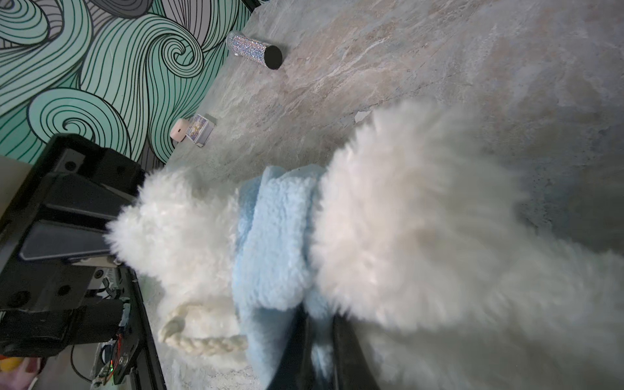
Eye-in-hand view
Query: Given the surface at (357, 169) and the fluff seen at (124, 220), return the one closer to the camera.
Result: surface at (357, 169)
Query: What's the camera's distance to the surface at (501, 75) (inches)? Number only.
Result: 7.3
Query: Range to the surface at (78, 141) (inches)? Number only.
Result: 5.8
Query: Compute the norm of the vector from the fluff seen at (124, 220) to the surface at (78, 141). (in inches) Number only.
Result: 3.4
